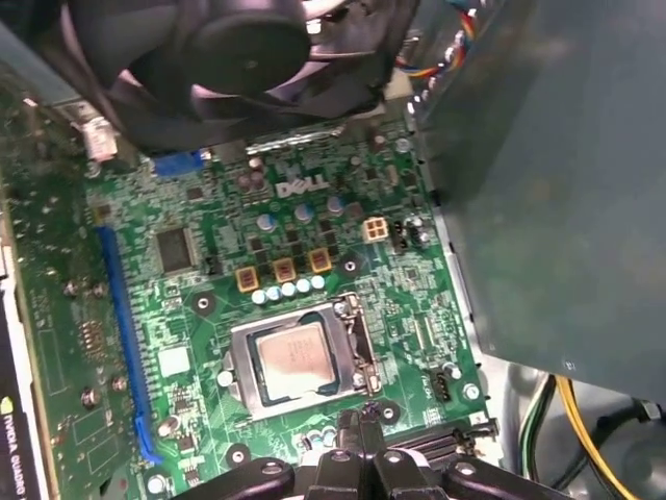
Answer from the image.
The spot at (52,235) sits 15 cm from the camera.
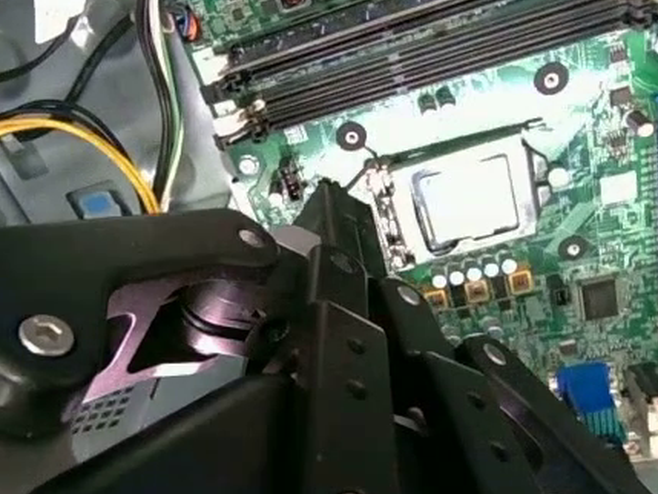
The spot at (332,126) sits 24 cm from the camera.
